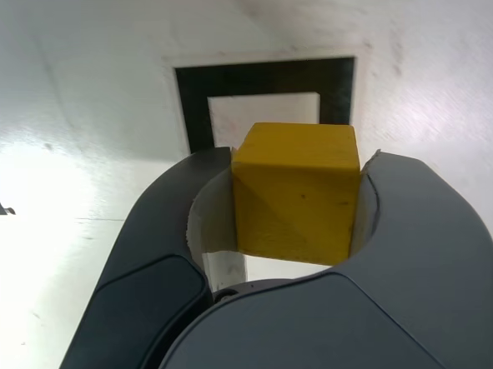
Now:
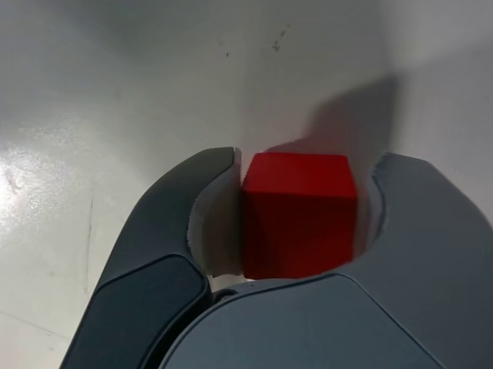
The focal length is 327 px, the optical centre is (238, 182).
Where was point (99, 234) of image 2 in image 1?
[58, 71]
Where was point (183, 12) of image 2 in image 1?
out of view
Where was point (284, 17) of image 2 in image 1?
out of view
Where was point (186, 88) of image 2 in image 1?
out of view
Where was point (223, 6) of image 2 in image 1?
out of view
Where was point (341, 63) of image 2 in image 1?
out of view
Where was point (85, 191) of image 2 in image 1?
[23, 24]
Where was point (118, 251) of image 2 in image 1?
on the gripper
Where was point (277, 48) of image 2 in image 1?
out of view
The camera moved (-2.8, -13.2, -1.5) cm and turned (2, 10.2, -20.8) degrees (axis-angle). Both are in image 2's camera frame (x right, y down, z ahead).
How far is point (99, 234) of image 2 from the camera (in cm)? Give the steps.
In image 1: (58, 71)
Lens distortion: small
Without the rotation = (58, 71) rotated by (-2, -10.2, 20.8) degrees = (35, -1)
Parallax in y = -1 - 234 = -235 px
Pixels from centre = -1 - 182 = -183 px
Depth = (focal length * move down - pixels from centre * move ahead) / parallax = (327 * (-13.2) - (-183) * (-1.5)) / (-235) = (-4316.4 - 274.5) / (-235) = -4590.9 / (-235) = 19.5 cm
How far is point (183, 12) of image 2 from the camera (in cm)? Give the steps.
In image 1: out of view, so can't triangulate
Depth ≈ 13.1 cm
